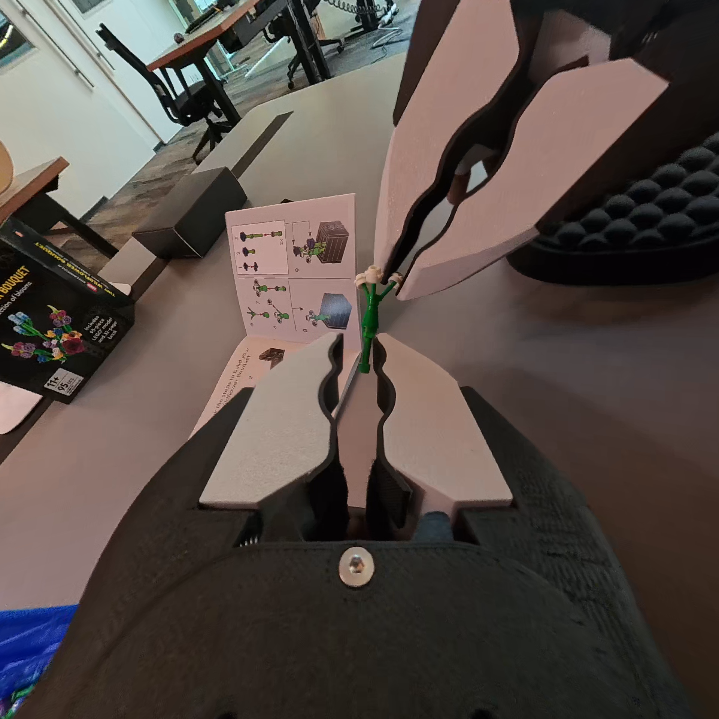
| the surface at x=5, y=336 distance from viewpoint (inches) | 11 |
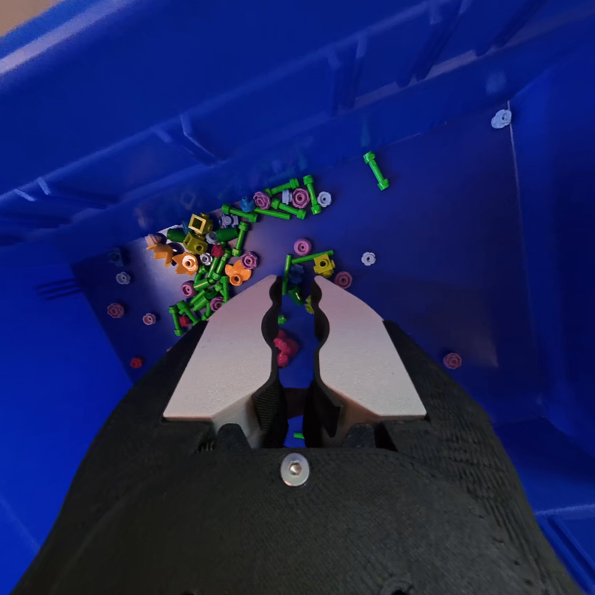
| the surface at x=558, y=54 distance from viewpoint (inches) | 3 |
